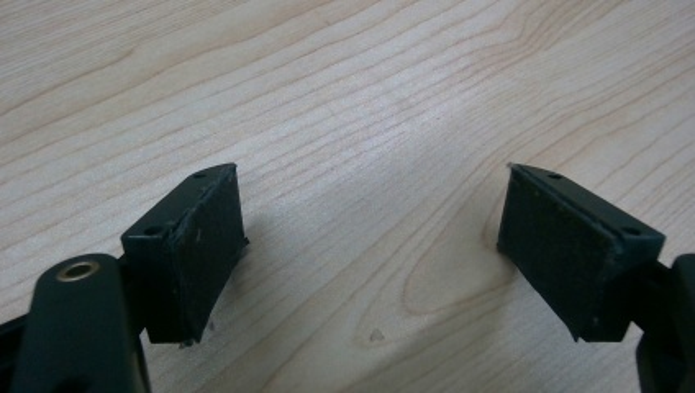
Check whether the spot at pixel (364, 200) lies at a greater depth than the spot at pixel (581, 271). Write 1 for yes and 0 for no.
1

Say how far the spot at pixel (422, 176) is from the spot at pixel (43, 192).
Approximately 0.118 metres

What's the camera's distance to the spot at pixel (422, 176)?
Approximately 0.114 metres

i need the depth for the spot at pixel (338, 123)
Approximately 0.121 metres

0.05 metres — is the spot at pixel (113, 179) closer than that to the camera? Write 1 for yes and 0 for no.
0

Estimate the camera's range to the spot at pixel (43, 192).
Approximately 0.109 metres

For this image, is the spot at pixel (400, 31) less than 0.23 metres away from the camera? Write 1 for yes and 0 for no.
1

